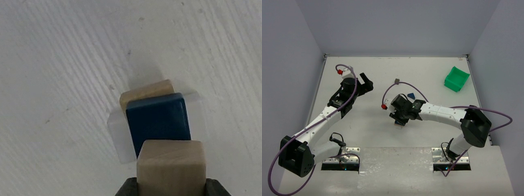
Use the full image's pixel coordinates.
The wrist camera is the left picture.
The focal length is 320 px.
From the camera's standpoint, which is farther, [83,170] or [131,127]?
[83,170]

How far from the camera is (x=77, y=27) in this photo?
19.0 cm

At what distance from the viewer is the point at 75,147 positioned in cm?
20.9

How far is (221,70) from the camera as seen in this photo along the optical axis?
190mm

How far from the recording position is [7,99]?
20.4 cm

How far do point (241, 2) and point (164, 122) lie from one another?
8.3 centimetres

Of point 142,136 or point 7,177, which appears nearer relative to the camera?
point 142,136

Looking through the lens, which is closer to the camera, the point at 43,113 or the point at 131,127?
the point at 131,127

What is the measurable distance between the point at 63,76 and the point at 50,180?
0.07 m

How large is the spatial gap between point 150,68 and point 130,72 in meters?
0.01

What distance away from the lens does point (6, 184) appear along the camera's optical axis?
0.22m

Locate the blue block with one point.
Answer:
(158,121)

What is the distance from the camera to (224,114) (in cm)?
19.7

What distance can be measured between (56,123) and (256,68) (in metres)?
0.13

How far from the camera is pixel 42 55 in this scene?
196 mm

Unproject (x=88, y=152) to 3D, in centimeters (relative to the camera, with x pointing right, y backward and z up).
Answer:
(-2.7, -20.9, -3.5)

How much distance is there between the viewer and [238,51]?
0.19 metres

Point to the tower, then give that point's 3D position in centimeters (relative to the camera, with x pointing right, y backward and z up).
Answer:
(147, 92), at (0.9, -17.8, 0.3)

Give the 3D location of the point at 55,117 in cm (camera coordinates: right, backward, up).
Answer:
(-4.6, -20.5, -1.3)

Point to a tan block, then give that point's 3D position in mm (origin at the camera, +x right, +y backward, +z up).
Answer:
[170,169], at (16, -129, -30)
